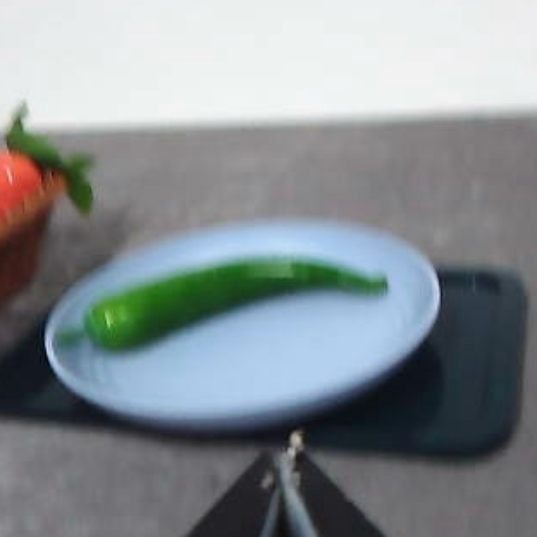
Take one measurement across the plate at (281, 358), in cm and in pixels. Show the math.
Physical span ≈ 19.3 cm
Opposite edges: (45, 342), (436, 311)
Span in the image = sqrt((436 - 45)^2 + (342 - 311)^2) = 392 px
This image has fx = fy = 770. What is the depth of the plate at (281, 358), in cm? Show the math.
Distance = focal length * physical span / span in the image = 770 * 19.3 / 392 = 37.9 cm
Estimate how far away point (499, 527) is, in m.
0.287
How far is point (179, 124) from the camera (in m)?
0.812
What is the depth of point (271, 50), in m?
0.744
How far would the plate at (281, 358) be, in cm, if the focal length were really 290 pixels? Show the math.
Distance = focal length * physical span / span in the image = 290 * 19.3 / 392 = 14.3 cm
